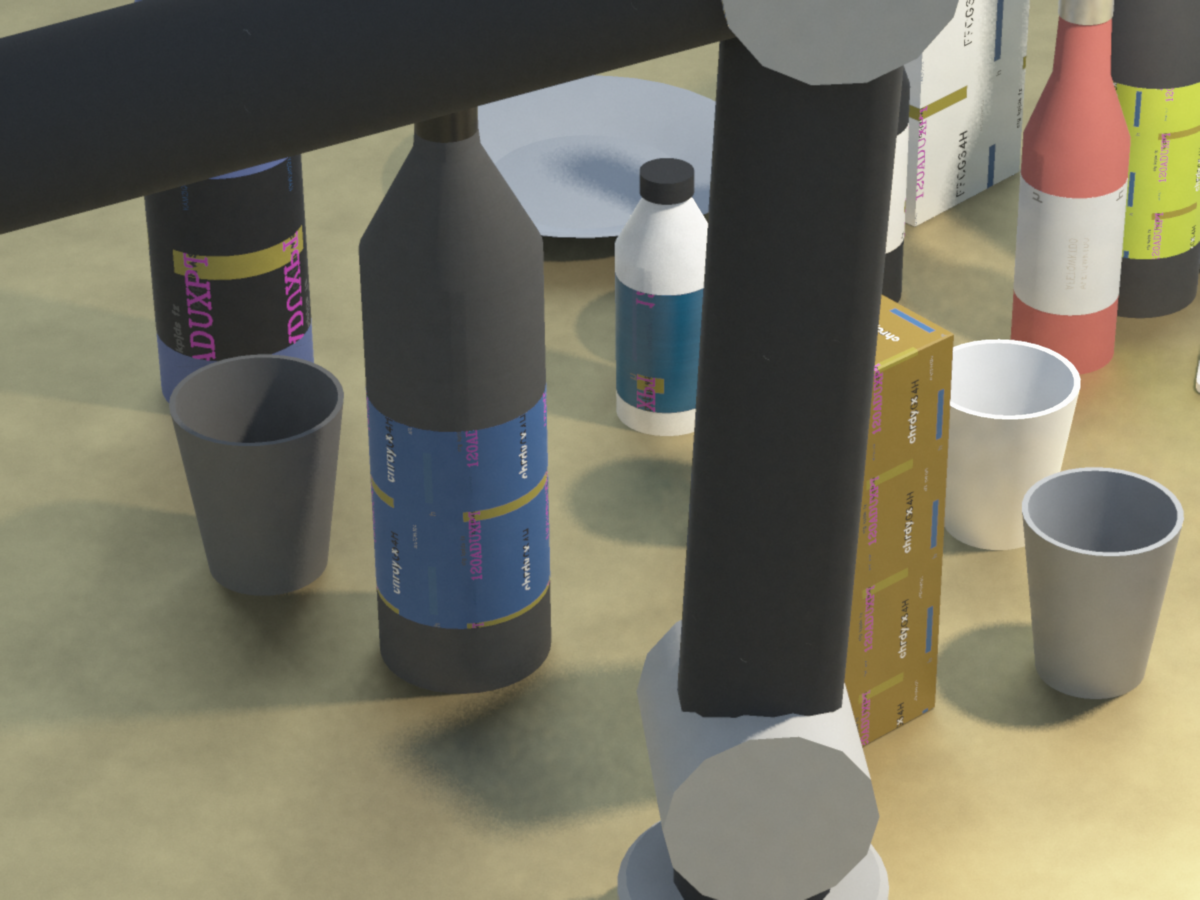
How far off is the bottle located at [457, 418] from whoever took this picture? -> The image puts the bottle located at [457, 418] at a depth of 168 centimetres.
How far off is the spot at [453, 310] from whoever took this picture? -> The image puts the spot at [453, 310] at a depth of 165 centimetres.
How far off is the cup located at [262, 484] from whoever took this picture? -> The image puts the cup located at [262, 484] at a depth of 179 centimetres.
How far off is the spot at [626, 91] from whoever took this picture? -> The image puts the spot at [626, 91] at a depth of 229 centimetres.
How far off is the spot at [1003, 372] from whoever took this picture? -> The image puts the spot at [1003, 372] at a depth of 188 centimetres.
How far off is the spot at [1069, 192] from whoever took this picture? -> The image puts the spot at [1069, 192] at a depth of 196 centimetres.
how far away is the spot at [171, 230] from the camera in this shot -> The distance between the lens and the spot at [171, 230] is 193 centimetres.
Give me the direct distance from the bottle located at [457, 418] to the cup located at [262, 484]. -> The Euclidean distance from the bottle located at [457, 418] to the cup located at [262, 484] measures 16 centimetres.
